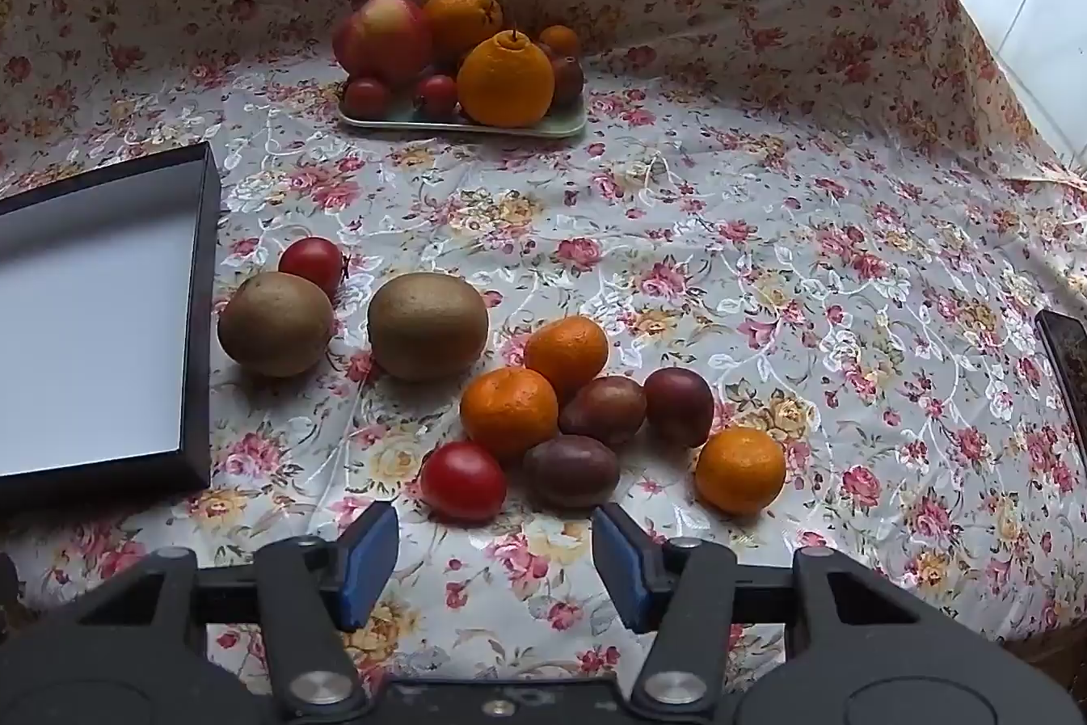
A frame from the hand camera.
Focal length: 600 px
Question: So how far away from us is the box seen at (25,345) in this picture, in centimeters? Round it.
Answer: approximately 28 centimeters

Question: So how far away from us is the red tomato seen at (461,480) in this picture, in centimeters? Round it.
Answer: approximately 24 centimeters

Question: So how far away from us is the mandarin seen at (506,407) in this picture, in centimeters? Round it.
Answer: approximately 26 centimeters

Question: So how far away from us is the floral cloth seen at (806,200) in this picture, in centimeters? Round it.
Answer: approximately 40 centimeters

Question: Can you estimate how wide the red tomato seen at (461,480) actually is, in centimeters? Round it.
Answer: approximately 4 centimeters

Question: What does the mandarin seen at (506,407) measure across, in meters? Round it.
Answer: approximately 0.04 meters

